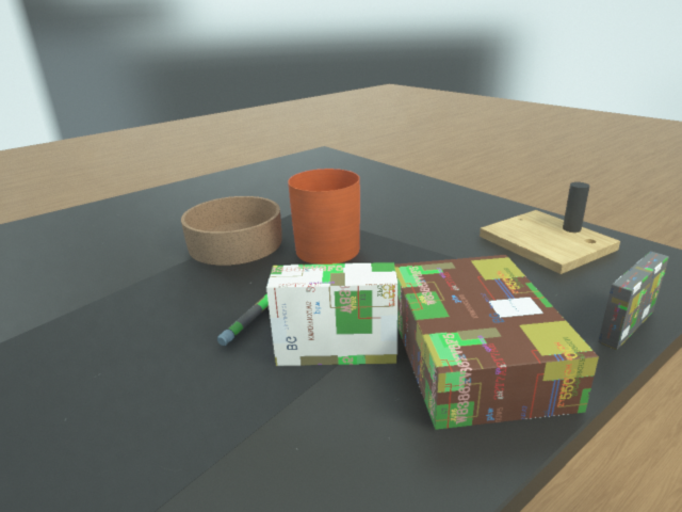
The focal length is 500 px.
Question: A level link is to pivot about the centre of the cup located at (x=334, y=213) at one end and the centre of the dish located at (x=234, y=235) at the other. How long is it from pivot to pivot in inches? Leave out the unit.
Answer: 5.4

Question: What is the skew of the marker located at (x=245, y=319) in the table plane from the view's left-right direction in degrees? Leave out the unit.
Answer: 64

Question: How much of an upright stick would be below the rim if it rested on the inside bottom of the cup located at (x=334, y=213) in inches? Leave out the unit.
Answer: 3.9

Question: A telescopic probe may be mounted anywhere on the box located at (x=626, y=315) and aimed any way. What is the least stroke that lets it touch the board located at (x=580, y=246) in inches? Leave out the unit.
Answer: 3.5

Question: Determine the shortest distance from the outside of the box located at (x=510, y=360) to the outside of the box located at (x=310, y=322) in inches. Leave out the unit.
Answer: 0.3

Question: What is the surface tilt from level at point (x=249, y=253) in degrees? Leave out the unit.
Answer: 86

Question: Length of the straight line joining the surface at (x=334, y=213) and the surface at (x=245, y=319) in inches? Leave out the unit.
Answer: 6.9

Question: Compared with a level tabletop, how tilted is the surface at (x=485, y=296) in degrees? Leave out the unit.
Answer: 0

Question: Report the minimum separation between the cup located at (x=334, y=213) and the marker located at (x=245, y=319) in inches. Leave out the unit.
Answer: 1.9

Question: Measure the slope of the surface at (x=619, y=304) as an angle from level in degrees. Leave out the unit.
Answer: 90

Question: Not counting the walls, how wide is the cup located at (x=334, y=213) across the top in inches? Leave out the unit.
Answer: 3.5

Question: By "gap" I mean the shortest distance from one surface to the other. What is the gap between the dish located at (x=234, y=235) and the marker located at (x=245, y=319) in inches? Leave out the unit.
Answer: 3.2

